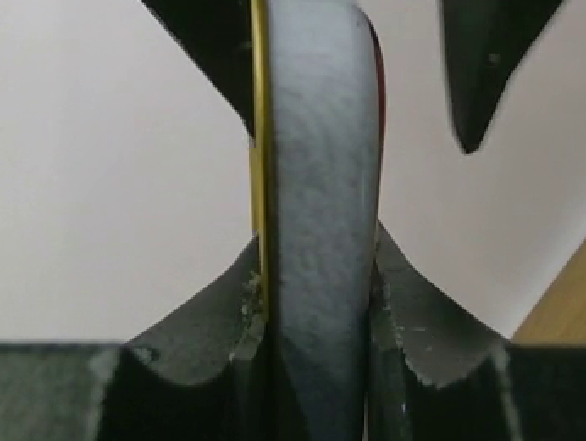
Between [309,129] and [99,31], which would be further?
[99,31]

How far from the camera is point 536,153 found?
637mm

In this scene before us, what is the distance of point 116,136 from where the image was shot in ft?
2.089

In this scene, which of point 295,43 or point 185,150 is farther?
point 185,150

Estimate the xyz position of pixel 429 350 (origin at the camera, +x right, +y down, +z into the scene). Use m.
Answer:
(0.016, 0.015, 0.077)

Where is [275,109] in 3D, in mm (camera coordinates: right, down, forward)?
(-2, -14, 81)

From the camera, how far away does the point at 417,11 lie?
1.977 feet

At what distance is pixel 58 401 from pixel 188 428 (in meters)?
0.016

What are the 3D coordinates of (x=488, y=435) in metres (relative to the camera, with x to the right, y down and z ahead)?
(0.010, 0.011, 0.035)

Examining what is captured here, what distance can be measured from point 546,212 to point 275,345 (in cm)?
61.6

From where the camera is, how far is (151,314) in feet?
2.276

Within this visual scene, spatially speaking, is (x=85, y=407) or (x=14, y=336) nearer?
(x=85, y=407)

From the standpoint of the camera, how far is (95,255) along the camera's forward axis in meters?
0.673

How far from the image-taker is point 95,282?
68.2cm

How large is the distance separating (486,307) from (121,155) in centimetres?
39.8

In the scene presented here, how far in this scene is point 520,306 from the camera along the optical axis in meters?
0.680

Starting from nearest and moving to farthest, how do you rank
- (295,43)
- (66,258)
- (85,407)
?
(85,407)
(295,43)
(66,258)

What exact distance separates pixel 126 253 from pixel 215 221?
0.095 meters

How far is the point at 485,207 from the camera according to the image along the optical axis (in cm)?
65.4

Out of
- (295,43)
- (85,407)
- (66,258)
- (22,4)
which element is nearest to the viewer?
(85,407)

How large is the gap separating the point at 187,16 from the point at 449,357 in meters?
0.100

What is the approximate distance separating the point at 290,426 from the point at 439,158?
1.870 ft

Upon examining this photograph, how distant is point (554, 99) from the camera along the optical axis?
62.1 centimetres
